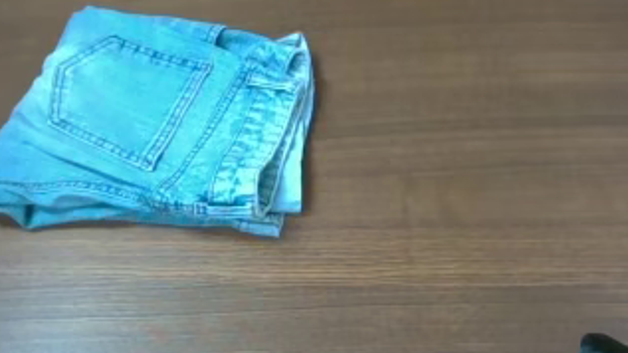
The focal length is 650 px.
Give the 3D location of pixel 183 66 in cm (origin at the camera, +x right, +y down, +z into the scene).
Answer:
(-12.5, -10.5, 60.1)

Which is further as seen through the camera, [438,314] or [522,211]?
[522,211]

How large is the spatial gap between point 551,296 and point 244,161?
262 millimetres

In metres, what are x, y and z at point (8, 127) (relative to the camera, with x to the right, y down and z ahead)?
(-0.274, -0.043, 0.556)

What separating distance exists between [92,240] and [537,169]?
393 millimetres

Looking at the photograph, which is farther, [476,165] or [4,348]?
[476,165]

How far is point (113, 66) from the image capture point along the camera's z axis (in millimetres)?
593

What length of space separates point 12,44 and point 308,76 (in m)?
0.34

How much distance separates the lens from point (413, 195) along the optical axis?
56.7cm

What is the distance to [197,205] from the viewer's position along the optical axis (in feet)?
1.67

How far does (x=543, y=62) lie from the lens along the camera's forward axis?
64.4 cm

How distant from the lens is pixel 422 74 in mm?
638

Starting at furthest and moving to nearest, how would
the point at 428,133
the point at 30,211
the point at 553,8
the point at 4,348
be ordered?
the point at 553,8, the point at 428,133, the point at 30,211, the point at 4,348

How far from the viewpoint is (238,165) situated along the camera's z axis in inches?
20.45

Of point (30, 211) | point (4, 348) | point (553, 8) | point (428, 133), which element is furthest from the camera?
point (553, 8)

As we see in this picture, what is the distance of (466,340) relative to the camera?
0.50m

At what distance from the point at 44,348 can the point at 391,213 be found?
30.1 centimetres

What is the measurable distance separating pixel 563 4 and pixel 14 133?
1.843ft

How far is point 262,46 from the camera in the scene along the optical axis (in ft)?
1.99

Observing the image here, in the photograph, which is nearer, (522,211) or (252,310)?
(252,310)

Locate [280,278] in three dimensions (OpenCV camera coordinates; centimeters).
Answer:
(-2.8, 8.2, 52.7)

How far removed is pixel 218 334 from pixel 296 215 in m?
0.12

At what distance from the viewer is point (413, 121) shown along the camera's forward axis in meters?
0.61
